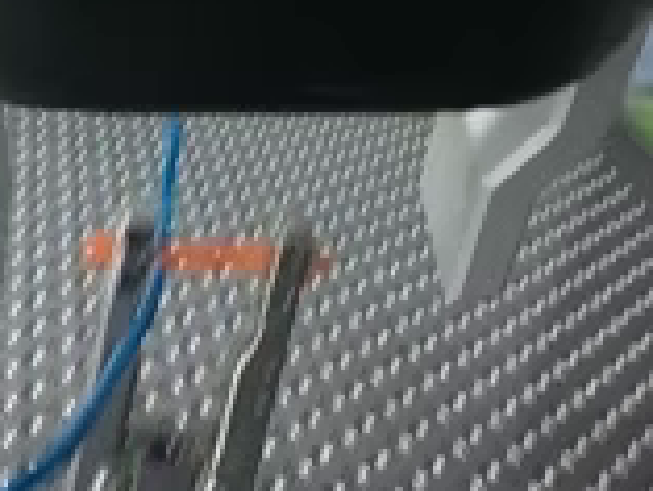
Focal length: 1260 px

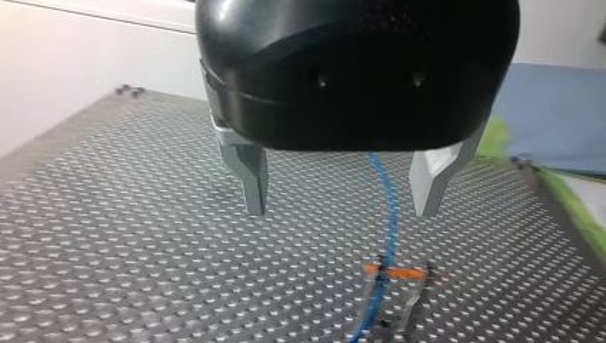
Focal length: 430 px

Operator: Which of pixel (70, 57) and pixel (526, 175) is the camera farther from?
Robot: pixel (70, 57)
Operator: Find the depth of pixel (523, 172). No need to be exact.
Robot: 81 centimetres
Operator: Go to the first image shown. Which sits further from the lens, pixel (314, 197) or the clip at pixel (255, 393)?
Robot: pixel (314, 197)
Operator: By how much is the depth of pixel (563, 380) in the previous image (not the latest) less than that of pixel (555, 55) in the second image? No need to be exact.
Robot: 76 centimetres
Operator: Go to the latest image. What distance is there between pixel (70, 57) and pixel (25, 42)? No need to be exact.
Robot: 14 centimetres
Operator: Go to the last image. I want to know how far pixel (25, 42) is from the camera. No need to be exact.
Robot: 131 centimetres
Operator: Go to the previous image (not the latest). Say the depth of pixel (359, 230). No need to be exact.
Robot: 60 centimetres
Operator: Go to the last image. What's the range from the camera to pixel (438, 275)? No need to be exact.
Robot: 49 centimetres
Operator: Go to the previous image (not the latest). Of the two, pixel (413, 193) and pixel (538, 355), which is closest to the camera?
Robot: pixel (538, 355)
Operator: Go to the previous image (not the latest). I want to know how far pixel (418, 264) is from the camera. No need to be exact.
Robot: 59 centimetres
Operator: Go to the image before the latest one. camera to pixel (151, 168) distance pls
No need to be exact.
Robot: 61 centimetres
